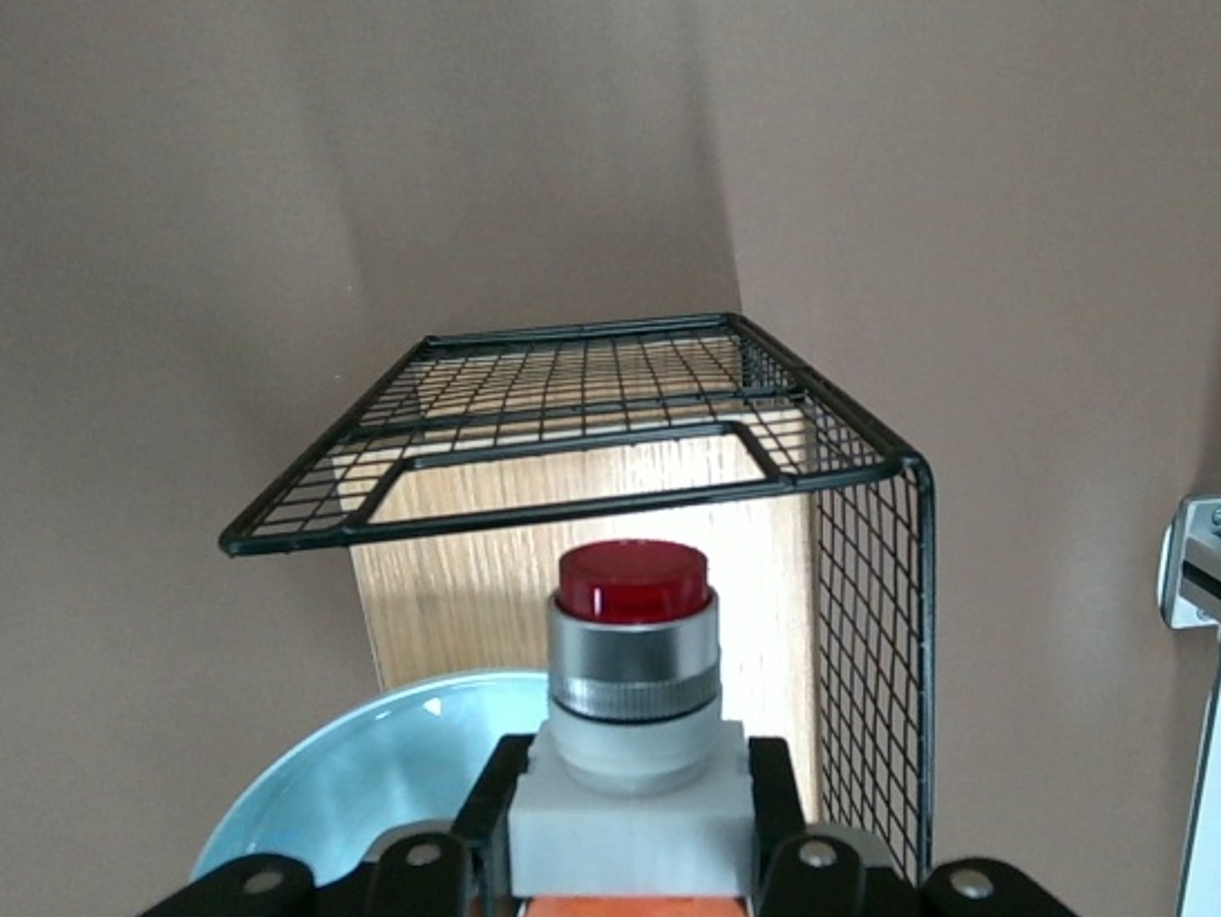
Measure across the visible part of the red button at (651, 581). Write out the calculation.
Physical size ≈ 2.2 cm
Edges: (560, 581), (705, 581)
Apparent size = 705 − 560 = 145 px
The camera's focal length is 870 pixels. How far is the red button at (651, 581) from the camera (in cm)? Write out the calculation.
Distance = focal length × physical size ÷ apparent size = 870 × 2.2 ÷ 145 = 13.2 cm
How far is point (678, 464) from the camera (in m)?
0.29
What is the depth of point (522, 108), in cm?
38.8
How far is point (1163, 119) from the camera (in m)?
0.42
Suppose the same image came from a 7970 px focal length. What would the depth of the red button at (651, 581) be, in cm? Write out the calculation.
Distance = focal length × physical size ÷ apparent size = 7970 × 2.2 ÷ 145 = 120.9 cm
